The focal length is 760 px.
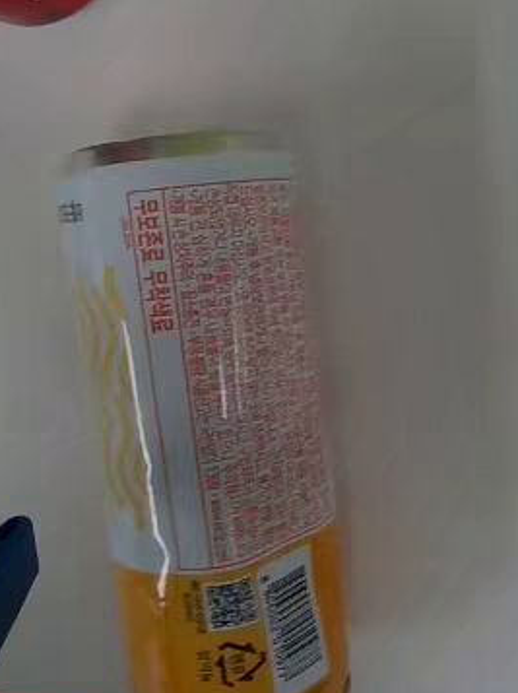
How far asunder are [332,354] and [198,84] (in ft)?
0.251

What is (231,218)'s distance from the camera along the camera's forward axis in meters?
0.148

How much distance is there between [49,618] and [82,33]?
0.552ft

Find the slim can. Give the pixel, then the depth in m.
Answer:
[214, 445], 0.154 m

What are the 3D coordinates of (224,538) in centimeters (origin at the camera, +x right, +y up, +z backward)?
(-0.7, -3.9, -15.7)

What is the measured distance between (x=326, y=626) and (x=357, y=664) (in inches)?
1.81

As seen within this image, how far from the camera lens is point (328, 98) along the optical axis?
0.599 ft

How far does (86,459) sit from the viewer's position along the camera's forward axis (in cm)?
22.2

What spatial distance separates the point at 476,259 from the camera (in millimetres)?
180

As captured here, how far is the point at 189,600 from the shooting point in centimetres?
16.0

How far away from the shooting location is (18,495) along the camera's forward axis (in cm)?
23.1

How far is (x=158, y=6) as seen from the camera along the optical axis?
7.49 inches

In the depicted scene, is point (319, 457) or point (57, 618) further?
point (57, 618)

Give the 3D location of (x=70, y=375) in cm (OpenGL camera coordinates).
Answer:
(-5.2, -0.8, -21.8)

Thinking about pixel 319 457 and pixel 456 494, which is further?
pixel 456 494

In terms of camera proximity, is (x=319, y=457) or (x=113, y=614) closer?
(x=319, y=457)

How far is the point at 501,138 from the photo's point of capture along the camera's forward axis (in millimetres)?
173

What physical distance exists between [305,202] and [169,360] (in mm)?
62
